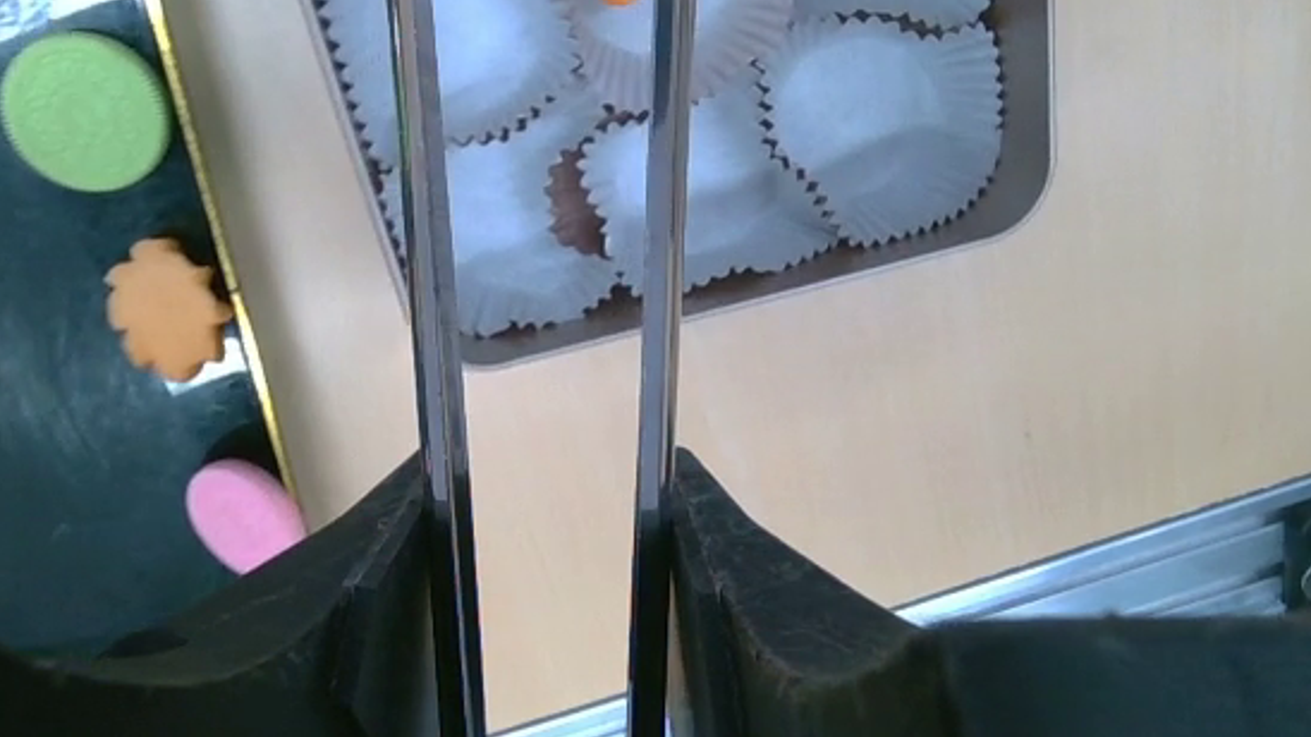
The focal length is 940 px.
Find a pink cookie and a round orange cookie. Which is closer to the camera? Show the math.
Pink cookie: pixel (245, 518), depth ≈ 30.7 cm
Round orange cookie: pixel (166, 309), depth ≈ 27.7 cm
Compare the depths: 27.7 < 30.7
Closer: round orange cookie
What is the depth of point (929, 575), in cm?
38.0
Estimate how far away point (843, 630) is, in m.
0.075
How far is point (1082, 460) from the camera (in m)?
0.366
